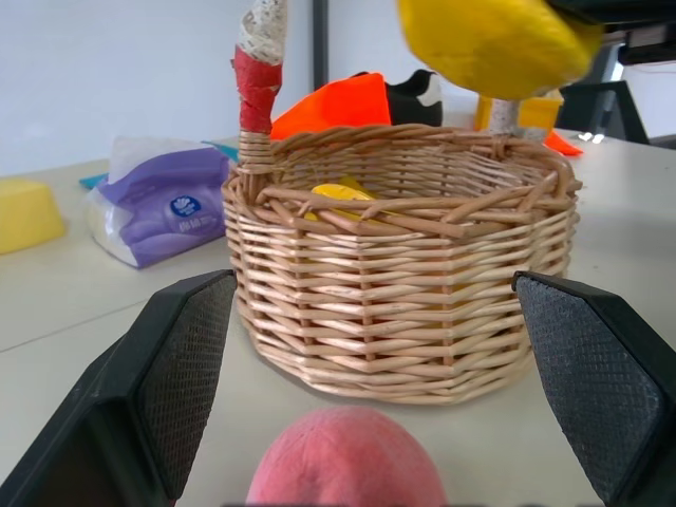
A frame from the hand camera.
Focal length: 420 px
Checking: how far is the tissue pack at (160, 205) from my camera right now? About 34.6 centimeters.
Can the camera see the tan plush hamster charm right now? No.
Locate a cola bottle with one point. Not in frame.
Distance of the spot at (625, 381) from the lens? About 6.4 centimeters.
